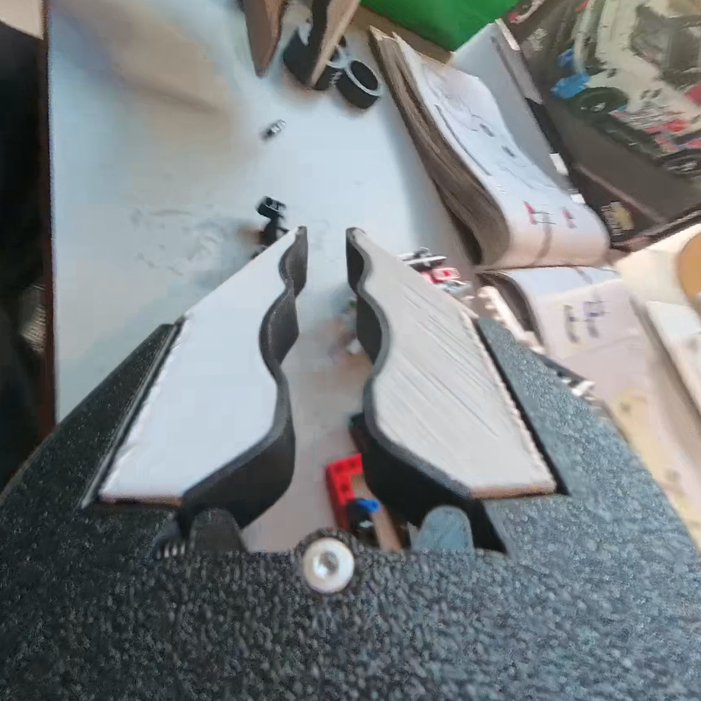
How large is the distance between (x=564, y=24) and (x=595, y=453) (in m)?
0.793

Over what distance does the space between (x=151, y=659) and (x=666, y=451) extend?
489mm

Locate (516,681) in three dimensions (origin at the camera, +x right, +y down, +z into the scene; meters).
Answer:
(0.016, 0.031, 0.050)

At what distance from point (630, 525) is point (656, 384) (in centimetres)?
50.0

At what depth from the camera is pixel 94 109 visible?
0.634 ft

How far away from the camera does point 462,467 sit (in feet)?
0.233

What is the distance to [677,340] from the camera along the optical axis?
57.1 cm

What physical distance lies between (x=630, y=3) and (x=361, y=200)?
57.6 centimetres

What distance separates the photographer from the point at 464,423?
7.7cm

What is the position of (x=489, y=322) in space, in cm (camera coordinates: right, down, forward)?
(2.9, -0.7, 9.8)

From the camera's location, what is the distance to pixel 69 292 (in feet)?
0.545

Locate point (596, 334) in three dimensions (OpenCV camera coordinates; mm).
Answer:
(202, -18, 382)

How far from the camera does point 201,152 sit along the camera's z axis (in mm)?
224

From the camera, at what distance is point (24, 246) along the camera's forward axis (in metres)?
0.212

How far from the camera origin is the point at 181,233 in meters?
0.203

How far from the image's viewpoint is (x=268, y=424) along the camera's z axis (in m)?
0.075
